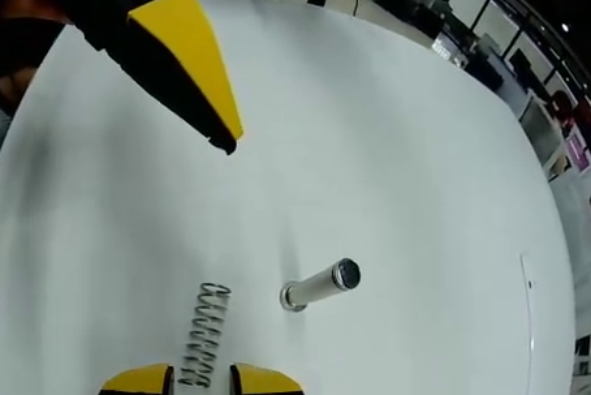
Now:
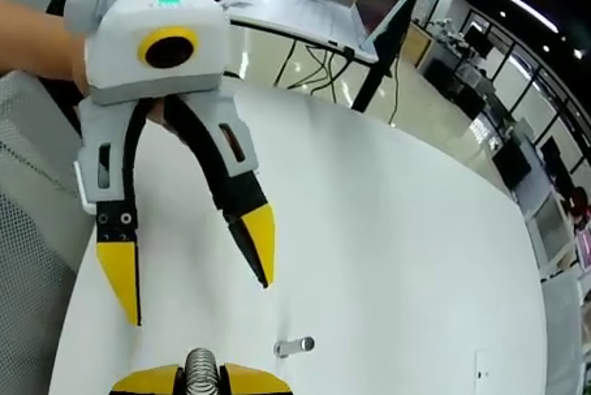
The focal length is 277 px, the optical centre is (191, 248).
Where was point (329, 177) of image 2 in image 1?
[299, 60]
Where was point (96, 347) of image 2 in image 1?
[3, 347]
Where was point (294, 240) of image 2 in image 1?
[271, 129]
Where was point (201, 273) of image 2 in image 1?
[132, 198]
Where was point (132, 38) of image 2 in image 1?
out of view
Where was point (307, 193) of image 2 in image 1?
[275, 76]
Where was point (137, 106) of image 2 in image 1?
moved
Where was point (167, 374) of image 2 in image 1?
on the gripper
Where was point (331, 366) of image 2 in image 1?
[375, 308]
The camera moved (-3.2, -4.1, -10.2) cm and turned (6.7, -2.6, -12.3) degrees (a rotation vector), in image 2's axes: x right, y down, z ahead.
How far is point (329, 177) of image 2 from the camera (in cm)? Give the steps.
Same point in image 1: (299, 60)
Lens distortion: too large to triangulate
Estimated depth ≈ 33.5 cm
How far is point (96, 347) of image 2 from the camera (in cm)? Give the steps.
Same point in image 1: (3, 347)
Lens distortion: too large to triangulate
Estimated depth ≈ 23.0 cm
